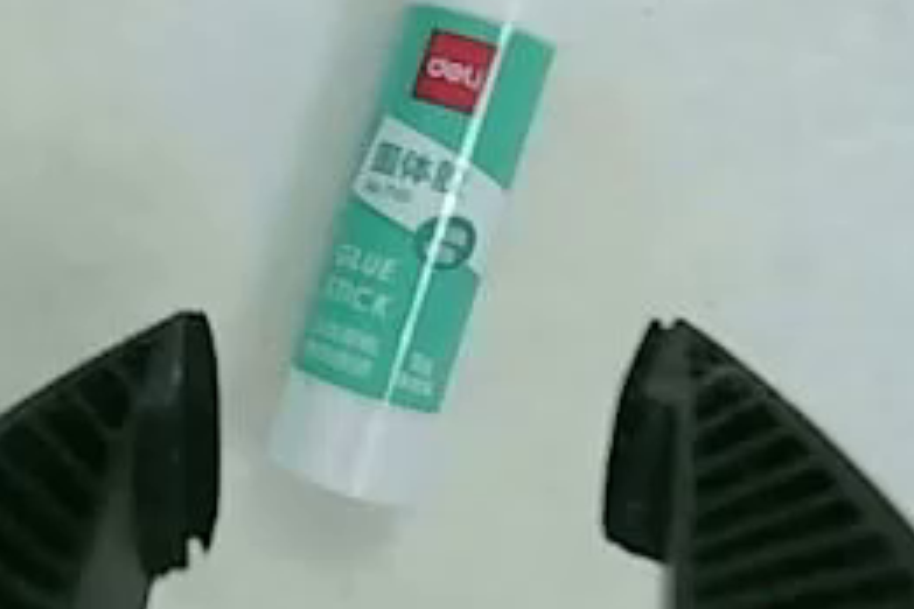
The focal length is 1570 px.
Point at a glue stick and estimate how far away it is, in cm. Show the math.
Location: (464, 78)
Endpoints: (360, 154), (504, 197)
Size in pixels = √((504 − 360)² + (197 − 154)²) = 150 px
Actual size ≈ 2.0 cm
Distance from the camera = focal length × actual size / size in pixels = 1570 × 2.0 / 150 = 20.9 cm
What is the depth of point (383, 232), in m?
0.203
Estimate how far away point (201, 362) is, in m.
0.134
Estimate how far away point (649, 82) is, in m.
0.221
